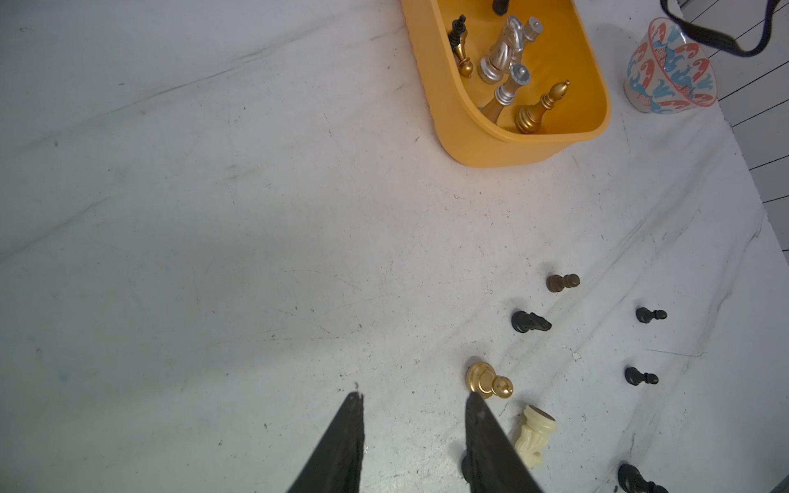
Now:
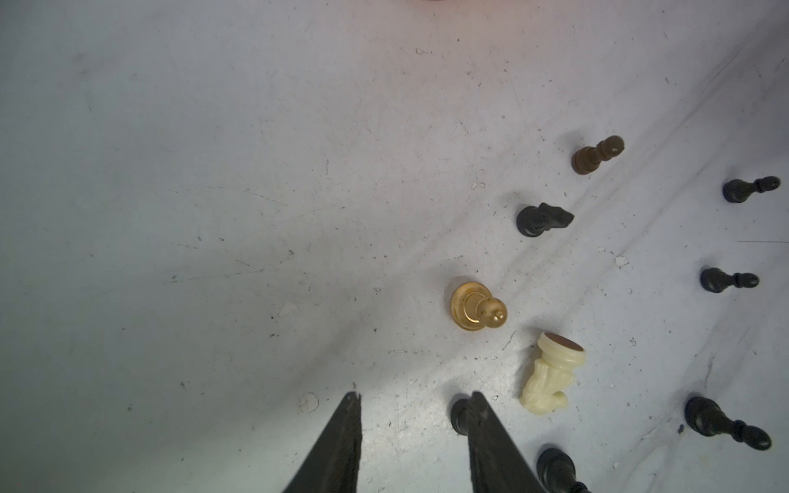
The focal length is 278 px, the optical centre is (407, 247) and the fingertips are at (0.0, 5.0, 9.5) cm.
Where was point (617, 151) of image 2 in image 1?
[575, 284]
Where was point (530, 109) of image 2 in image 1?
[522, 243]
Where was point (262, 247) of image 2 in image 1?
[340, 320]
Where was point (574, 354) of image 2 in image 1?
[549, 422]
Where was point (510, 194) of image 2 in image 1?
[508, 300]
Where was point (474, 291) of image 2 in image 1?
[485, 369]
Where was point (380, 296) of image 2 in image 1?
[418, 366]
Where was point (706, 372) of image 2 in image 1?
[630, 445]
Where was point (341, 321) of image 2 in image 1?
[389, 383]
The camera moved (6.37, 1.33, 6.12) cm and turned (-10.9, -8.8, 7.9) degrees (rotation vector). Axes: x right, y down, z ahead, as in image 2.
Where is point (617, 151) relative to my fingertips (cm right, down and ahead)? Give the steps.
Same point in image 1: (575, 284)
Lens distortion: small, but non-square pixels can throw off triangulation
Depth ≈ 15.3 cm
Right of the camera ≈ 11.5 cm
Down from the camera ≈ -4.9 cm
Offset = (right, down, depth) - fingertips = (11.5, -4.9, 15.3) - (0.0, 5.0, 9.5) = (11.5, -9.9, 5.8) cm
Between the fingers? no
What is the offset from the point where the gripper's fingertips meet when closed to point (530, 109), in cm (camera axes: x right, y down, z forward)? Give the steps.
Same point in image 1: (522, 243)
Lens distortion: small, but non-square pixels can throw off triangulation
Depth ≈ 17.4 cm
Right of the camera ≈ 7.7 cm
Down from the camera ≈ -8.1 cm
Offset = (right, down, depth) - fingertips = (7.7, -8.1, 17.4) - (0.0, 5.0, 9.5) = (7.7, -13.1, 7.9) cm
Between the fingers? no
